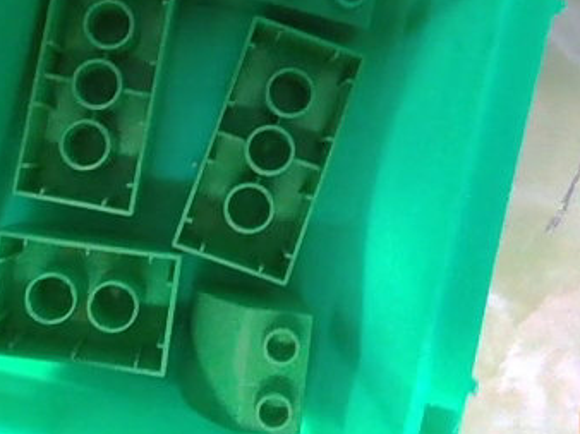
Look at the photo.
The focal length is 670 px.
Operator: Would the horizontal pixel coordinate of the centre be larger than that of the green lego brick near 107,31?
Robot: Yes.
Operator: Hit the green lego brick near 107,31 from its right side, as seen in the image: would it move toward the picture's middle?
Robot: No.
